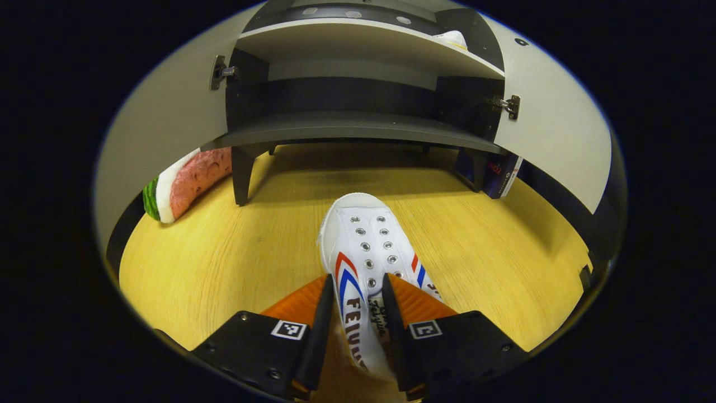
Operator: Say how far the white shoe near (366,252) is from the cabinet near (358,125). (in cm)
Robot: approx. 16.8 centimeters
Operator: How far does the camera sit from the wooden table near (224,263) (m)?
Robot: approx. 0.160 meters
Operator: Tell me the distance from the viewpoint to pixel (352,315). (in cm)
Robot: approx. 10.3 centimeters
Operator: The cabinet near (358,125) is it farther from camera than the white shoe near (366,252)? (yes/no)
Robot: yes
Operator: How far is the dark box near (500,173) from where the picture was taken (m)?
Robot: approx. 0.299 meters
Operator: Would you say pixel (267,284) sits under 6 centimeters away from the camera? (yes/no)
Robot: no
